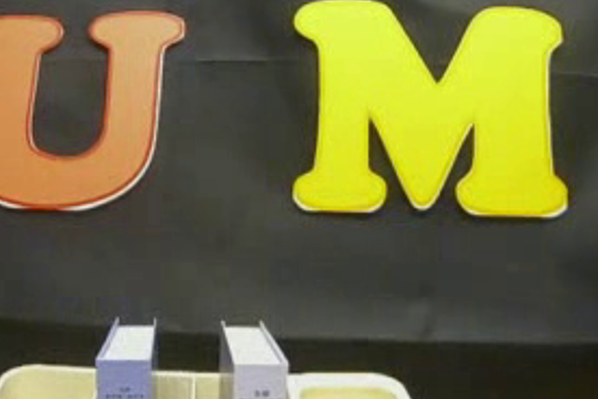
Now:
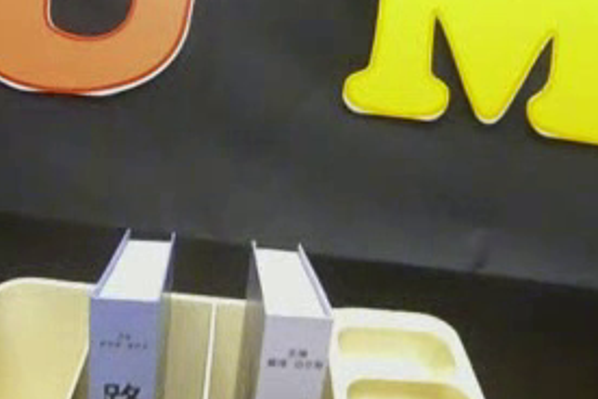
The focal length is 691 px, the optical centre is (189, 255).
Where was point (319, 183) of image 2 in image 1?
[277, 275]
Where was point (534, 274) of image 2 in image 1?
[475, 337]
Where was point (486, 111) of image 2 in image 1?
[420, 199]
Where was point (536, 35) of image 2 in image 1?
[458, 125]
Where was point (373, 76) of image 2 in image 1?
[319, 177]
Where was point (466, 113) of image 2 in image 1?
[403, 202]
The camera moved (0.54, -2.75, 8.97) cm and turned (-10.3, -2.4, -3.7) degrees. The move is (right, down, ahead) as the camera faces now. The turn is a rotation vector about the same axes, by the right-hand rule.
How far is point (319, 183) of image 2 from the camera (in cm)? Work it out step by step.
Same point in image 1: (277, 275)
Lens distortion: too large to triangulate
Estimated depth ~ 72.7 cm
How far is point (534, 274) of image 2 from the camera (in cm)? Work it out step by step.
Same point in image 1: (475, 337)
Lens distortion: too large to triangulate
Estimated depth ~ 67.7 cm
